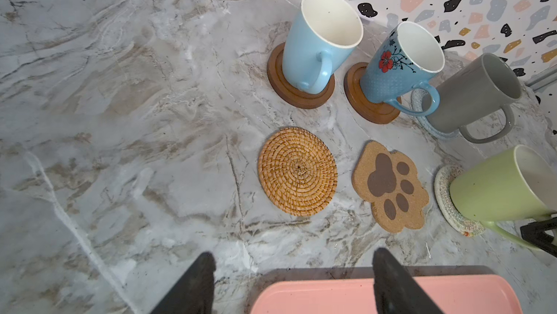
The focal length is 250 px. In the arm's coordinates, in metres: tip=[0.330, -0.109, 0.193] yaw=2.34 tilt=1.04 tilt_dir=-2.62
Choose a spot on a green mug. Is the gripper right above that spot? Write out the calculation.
Green mug: pixel (498, 194)
Where the gripper would land: (224, 270)
Error right in the image ≈ 0.321 m
Error up in the image ≈ 0.077 m
Image right, in the arm's axes = (cos(yaw), sin(yaw)) = (cos(2.34), sin(2.34)) = (-0.696, 0.718)
Image up, in the arm's axes = (-sin(yaw), cos(yaw)) = (-0.718, -0.696)
Move = error right × image right + error up × image up = 0.321 × (-0.696, 0.718) + 0.077 × (-0.718, -0.696) = (-0.279, 0.177) m
Target = tip + move = (0.330, -0.109) + (-0.279, 0.177) = (0.051, 0.068) m
Length of the move = √((-0.279)² + 0.177²) = 0.330 m
Lined up (within 0.02 m)? 0.330 ≥ 0.02, so no
